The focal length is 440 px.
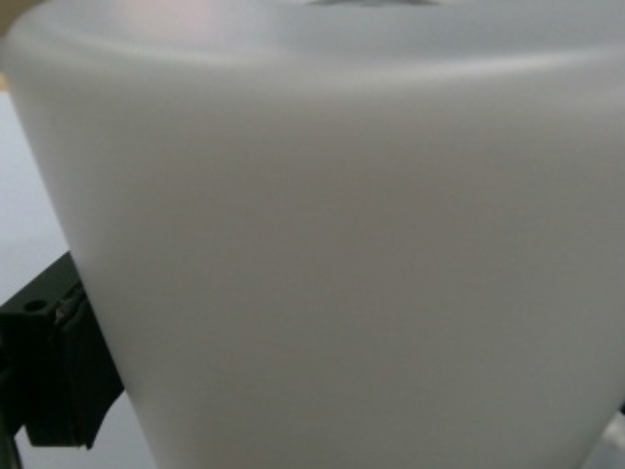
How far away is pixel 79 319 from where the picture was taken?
2.73 inches

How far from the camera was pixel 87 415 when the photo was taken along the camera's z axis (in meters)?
0.07

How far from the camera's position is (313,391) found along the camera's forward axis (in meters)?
0.06

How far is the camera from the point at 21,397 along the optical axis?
6.8 centimetres

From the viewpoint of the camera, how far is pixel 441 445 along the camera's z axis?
62mm

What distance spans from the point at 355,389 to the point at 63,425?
51mm

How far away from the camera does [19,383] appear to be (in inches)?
2.67

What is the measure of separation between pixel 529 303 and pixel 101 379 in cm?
7.0

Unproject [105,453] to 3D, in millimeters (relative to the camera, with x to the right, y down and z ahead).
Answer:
(-78, 83, 161)

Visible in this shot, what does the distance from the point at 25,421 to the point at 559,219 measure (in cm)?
8.5

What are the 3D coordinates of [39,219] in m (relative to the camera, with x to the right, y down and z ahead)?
(-0.159, -0.009, 0.247)

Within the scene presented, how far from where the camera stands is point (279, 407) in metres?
0.06

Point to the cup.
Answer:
(375, 241)

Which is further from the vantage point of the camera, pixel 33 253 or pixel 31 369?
pixel 33 253

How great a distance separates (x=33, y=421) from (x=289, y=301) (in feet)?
0.17

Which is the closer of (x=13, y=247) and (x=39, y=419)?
(x=39, y=419)

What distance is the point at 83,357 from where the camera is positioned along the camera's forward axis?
7.1 cm
